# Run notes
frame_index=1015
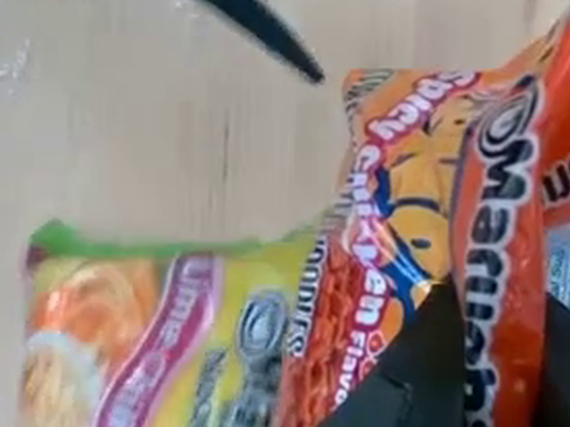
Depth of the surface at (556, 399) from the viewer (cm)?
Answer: Close to 7 centimeters.
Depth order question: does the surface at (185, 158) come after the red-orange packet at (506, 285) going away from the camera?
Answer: yes
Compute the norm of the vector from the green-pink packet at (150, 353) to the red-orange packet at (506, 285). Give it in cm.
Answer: Somewhere around 15 centimeters.
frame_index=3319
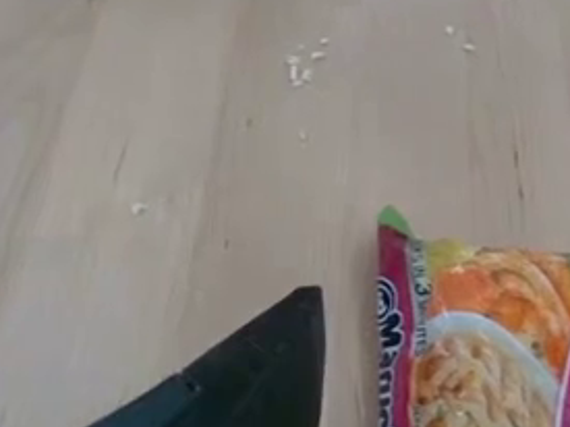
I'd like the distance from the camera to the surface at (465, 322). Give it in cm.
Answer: About 17 centimeters.
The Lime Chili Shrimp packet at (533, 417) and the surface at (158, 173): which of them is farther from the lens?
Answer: Looks like the surface at (158, 173).
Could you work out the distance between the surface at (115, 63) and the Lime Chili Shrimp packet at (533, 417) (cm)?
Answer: approx 18 centimeters
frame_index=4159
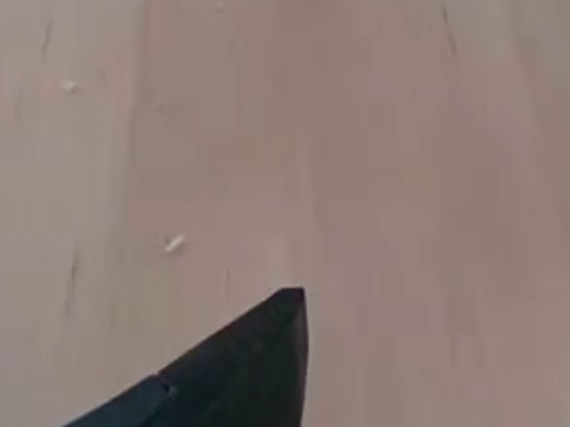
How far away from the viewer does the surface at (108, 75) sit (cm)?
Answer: I'd estimate 22 centimeters.
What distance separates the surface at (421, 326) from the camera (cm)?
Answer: Estimated at 19 centimeters.
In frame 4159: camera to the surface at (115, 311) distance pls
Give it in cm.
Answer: About 18 centimeters.
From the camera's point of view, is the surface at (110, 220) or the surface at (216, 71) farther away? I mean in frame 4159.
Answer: The surface at (216, 71), I'd say.
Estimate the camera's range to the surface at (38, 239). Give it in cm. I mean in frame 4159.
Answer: Roughly 19 centimeters.
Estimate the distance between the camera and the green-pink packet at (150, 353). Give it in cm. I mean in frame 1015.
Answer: The depth is 21 centimeters.
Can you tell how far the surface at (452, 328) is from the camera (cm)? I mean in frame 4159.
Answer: I'd estimate 19 centimeters.
